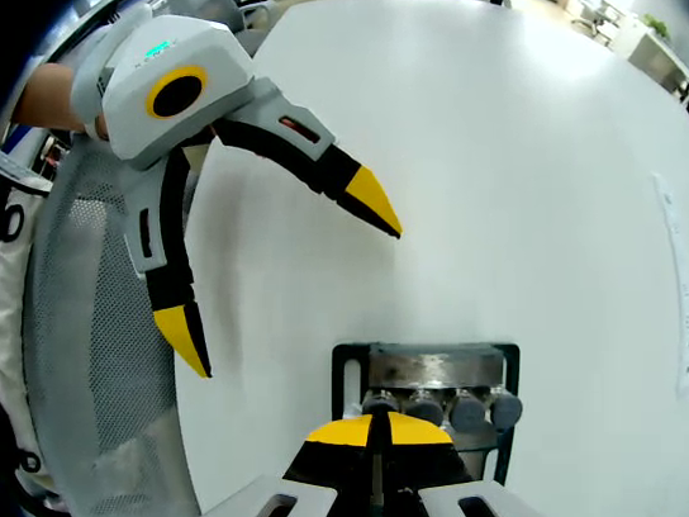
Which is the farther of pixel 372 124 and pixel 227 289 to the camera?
pixel 372 124

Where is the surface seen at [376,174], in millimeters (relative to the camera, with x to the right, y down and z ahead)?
(26, -72, 220)

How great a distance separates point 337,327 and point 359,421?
10.2 cm

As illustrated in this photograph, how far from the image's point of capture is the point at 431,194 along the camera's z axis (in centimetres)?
20.8

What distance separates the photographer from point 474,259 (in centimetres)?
18.8

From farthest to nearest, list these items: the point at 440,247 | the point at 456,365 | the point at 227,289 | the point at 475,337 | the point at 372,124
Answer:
the point at 372,124
the point at 227,289
the point at 440,247
the point at 475,337
the point at 456,365

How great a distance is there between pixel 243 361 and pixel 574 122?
440 mm

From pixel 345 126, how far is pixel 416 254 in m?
0.14

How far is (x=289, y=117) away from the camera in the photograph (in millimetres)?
138

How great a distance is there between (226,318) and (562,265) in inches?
11.43

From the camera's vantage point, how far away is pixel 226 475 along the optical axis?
6.80 inches

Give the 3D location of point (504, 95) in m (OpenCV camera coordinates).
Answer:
(0.174, -0.195, 0.228)

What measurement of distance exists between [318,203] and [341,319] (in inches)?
3.81

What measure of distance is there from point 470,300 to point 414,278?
0.149 ft

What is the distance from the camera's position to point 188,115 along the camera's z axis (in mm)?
99

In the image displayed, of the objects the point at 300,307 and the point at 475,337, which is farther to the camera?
the point at 300,307

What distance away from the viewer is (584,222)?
0.585 feet

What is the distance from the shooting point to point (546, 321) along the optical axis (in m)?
0.17

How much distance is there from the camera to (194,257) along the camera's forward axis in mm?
231

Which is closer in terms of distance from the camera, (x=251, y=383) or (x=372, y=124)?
(x=251, y=383)

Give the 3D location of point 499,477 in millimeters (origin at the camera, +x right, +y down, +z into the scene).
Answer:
(119, 169, 132)

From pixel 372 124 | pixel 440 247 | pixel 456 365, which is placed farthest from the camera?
pixel 372 124

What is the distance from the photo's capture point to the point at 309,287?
0.668 feet
